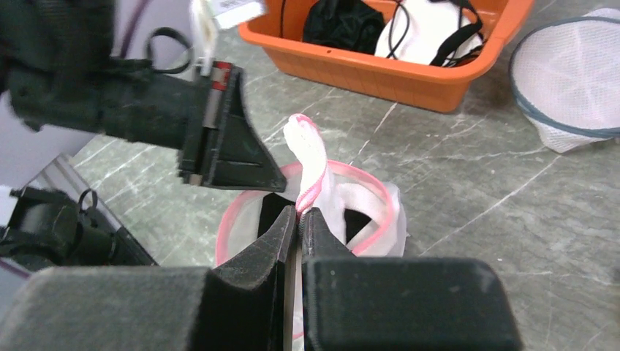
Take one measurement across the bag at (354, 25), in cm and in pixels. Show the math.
Physical size ≈ 12.5 cm
Opposite edges: (307, 17), (381, 30)
Size in the image = √((381 − 307)² + (30 − 17)²) = 75 px
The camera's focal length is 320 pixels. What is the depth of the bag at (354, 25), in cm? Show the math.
Distance from the camera = focal length × physical size / size in the image = 320 × 12.5 / 75 = 53.3 cm
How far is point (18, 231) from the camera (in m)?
0.347
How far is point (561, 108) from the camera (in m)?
0.365
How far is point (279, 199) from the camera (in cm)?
32.2
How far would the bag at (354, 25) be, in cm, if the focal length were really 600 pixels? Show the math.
Distance from the camera = focal length × physical size / size in the image = 600 × 12.5 / 75 = 100.0 cm
